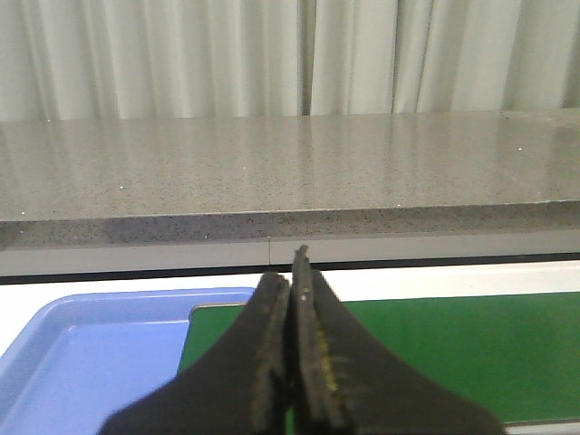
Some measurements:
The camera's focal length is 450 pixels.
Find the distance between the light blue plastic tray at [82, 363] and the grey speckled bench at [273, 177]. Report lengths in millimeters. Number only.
382
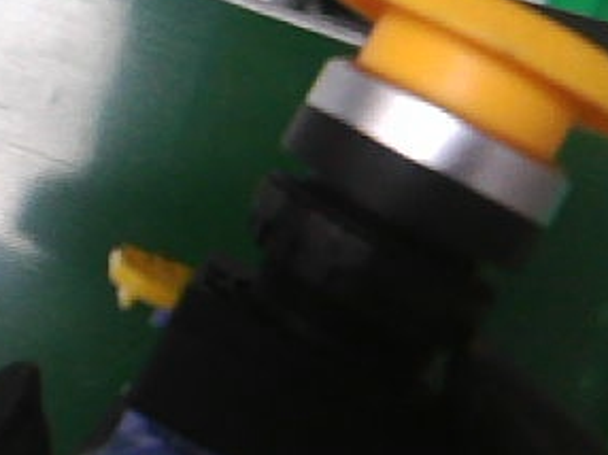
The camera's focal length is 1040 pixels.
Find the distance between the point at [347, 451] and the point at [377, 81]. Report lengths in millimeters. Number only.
35
